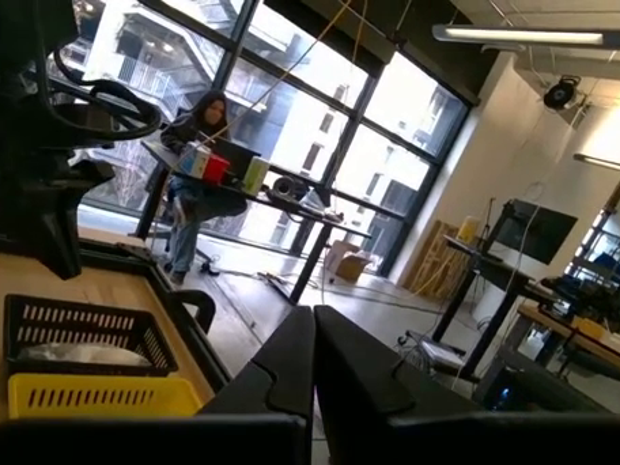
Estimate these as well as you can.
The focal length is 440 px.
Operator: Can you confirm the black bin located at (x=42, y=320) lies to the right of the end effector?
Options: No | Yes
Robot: No
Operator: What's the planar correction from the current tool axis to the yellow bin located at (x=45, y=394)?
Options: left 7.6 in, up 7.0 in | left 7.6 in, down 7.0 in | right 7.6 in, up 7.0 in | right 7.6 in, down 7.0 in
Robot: left 7.6 in, down 7.0 in
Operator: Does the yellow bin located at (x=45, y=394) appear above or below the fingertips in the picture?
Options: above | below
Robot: below
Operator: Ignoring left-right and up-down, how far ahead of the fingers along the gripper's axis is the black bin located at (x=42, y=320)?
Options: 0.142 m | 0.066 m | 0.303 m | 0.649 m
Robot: 0.303 m
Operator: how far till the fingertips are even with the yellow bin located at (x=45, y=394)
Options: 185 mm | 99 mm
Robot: 185 mm
